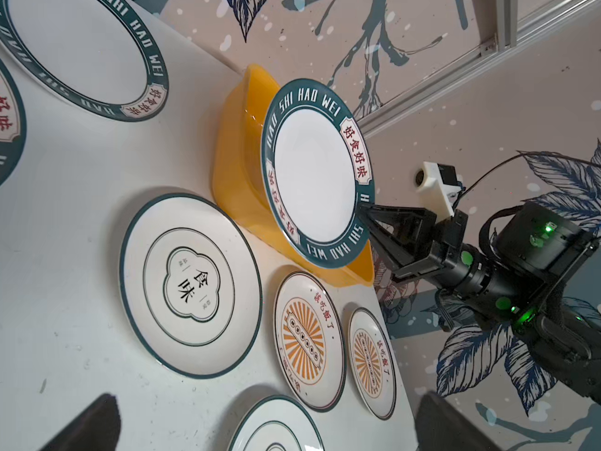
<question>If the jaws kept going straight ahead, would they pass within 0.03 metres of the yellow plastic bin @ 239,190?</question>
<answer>No.</answer>
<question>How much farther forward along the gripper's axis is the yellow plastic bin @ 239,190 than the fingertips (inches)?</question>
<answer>11.4 inches from the fingertips.</answer>
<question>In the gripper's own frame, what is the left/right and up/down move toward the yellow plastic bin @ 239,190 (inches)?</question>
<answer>You'd move 1.1 inches to the left and 1.6 inches down.</answer>
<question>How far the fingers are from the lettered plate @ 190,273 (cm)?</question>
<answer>About 25.3 centimetres.</answer>
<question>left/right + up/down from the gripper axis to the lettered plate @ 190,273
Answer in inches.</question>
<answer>To center the lettered plate @ 190,273 on the tool axis, the gripper moves 3.1 inches to the left and 4.0 inches down.</answer>
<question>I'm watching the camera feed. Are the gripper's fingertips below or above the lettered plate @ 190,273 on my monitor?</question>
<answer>In the photo, the gripper's fingertips are below the lettered plate @ 190,273.</answer>
